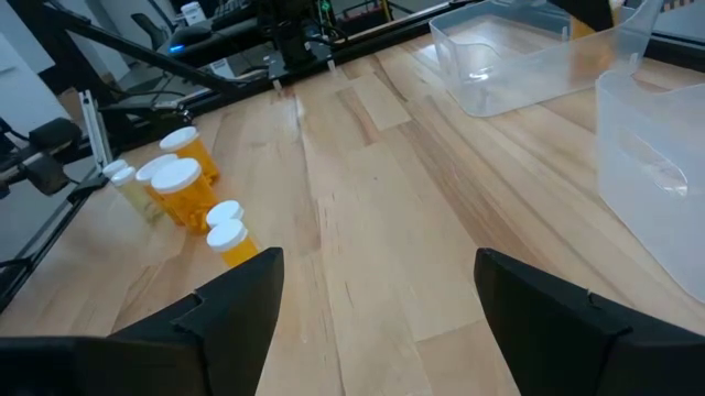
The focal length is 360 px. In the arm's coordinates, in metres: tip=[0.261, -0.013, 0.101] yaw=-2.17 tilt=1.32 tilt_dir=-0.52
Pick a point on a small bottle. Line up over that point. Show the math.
Small bottle: pixel (228, 240)
Where the gripper would land: below the picture
Offset right in the picture ≈ -0.112 m
Offset up in the picture ≈ 0.100 m
Picture right, in the arm's axes = (cos(yaw), sin(yaw)) = (cos(-2.17), sin(-2.17)) = (-0.564, -0.826)
Picture up, in the arm's axes = (-sin(yaw), cos(yaw)) = (0.826, -0.564)
Move = offset right × picture right + offset up × picture up = -0.112 × (-0.564, -0.826) + 0.100 × (0.826, -0.564) = (0.146, 0.036) m
Target = tip + move = (0.261, -0.013) + (0.146, 0.036) = (0.407, 0.023) m
Distance to move = √(0.146² + 0.036²) = 0.150 m
Lined up before moving (within 0.02 m)? 0.150 ≥ 0.02, so no
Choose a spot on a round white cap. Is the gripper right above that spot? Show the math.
Round white cap: pixel (184, 135)
Where the gripper would land: below the picture
Offset right in the picture ≈ -0.223 m
Offset up in the picture ≈ 0.298 m
Picture right, in the arm's axes = (cos(yaw), sin(yaw)) = (cos(-2.17), sin(-2.17)) = (-0.564, -0.826)
Picture up, in the arm's axes = (-sin(yaw), cos(yaw)) = (0.826, -0.564)
Move = offset right × picture right + offset up × picture up = -0.223 × (-0.564, -0.826) + 0.298 × (0.826, -0.564) = (0.372, 0.016) m
Target = tip + move = (0.261, -0.013) + (0.372, 0.016) = (0.633, 0.003) m
Distance to move = √(0.372² + 0.016²) = 0.372 m
Lined up (within 0.02 m)? 0.372 ≥ 0.02, so no
